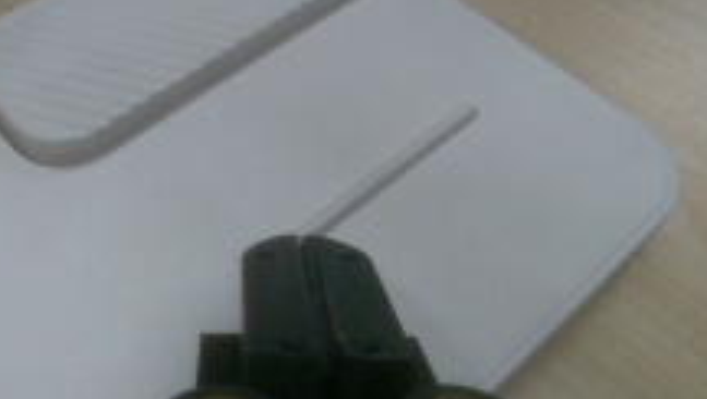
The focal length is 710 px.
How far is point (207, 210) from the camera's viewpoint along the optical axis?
12.2cm

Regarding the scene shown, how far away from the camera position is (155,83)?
0.133 m

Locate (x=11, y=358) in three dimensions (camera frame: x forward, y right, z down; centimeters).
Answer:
(10.1, -5.2, 2.4)

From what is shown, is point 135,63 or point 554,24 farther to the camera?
point 554,24

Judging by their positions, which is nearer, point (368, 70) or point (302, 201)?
point (302, 201)

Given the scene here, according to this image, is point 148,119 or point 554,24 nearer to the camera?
point 148,119

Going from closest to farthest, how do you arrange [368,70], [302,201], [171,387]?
[171,387] → [302,201] → [368,70]

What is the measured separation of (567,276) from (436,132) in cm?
3.6

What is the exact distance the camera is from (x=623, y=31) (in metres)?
0.191

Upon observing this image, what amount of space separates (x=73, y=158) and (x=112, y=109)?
0.039ft

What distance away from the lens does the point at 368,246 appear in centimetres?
12.4

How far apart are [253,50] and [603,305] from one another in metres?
0.083

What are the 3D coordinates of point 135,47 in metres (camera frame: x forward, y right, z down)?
(0.138, -0.043, -0.030)

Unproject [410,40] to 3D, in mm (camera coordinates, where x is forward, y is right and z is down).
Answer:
(154, 11, -33)

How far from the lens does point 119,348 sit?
0.344 feet

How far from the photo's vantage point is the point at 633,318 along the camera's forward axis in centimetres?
14.0

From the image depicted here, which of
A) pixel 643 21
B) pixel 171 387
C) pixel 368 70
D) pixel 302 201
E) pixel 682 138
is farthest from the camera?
pixel 643 21

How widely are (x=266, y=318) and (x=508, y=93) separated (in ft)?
0.286

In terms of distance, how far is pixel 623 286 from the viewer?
0.472ft

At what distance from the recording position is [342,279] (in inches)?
3.52

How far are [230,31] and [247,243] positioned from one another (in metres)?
0.049

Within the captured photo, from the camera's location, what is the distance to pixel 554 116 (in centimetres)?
14.8
